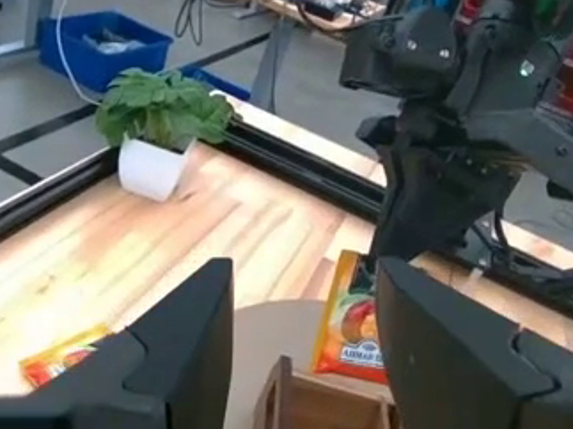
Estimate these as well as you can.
How far does the point at column 16, row 155 lie from the point of view of this shot? A rough figure will do.
Answer:
The camera is 2039 millimeters from the point at column 16, row 155.
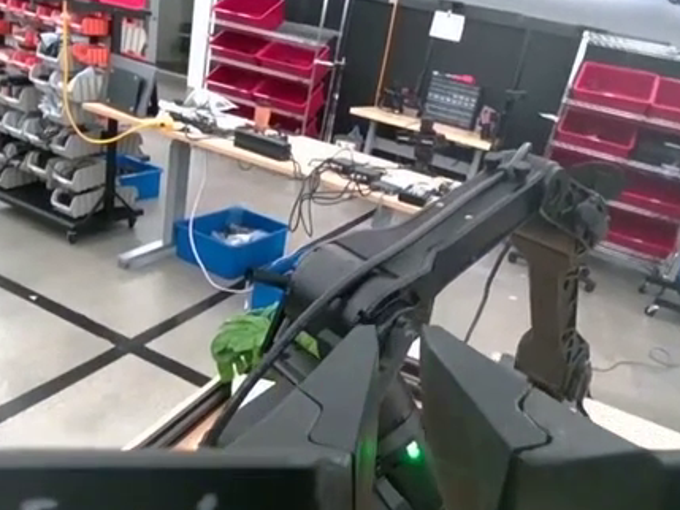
How far does the point at column 244, row 493 lie from the point of view of this shot? A rough figure will do.
Answer:
The camera is 34 millimeters from the point at column 244, row 493.
